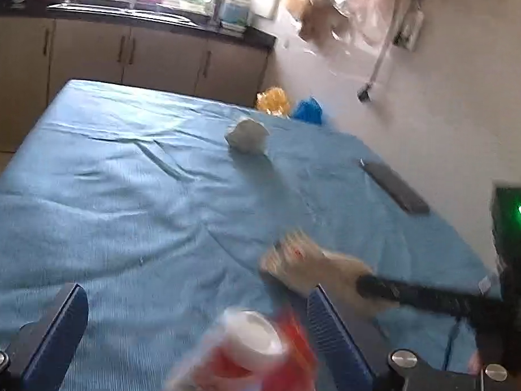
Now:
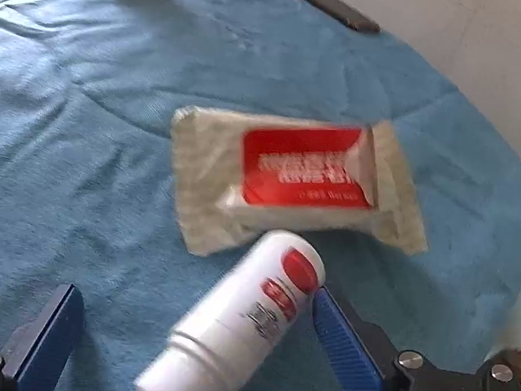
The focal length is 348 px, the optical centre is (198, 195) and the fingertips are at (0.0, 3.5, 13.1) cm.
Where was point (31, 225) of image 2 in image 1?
[169, 297]
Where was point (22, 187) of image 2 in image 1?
[166, 275]
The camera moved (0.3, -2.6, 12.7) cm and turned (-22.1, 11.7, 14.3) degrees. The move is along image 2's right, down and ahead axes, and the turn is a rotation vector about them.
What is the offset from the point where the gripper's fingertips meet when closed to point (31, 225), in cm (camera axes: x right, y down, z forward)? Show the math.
Same point in image 1: (169, 297)
Lens distortion: too large to triangulate
Depth by eye ≈ 13.7 cm
Right of the camera ≈ -7.2 cm
Down from the camera ≈ 1.3 cm
Offset = (right, down, depth) − fingertips = (-7.2, 1.3, 13.7) − (0.0, 3.5, 13.1) = (-7.2, -2.2, 0.6) cm
Between the fingers? no
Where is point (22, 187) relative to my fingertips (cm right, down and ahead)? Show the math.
Same point in image 1: (166, 275)
Lens distortion: too large to triangulate
Depth by eye ≈ 14.9 cm
Right of the camera ≈ -8.3 cm
Down from the camera ≈ -0.4 cm
Offset = (right, down, depth) − fingertips = (-8.3, -0.4, 14.9) − (0.0, 3.5, 13.1) = (-8.3, -3.9, 1.8) cm
Between the fingers? no
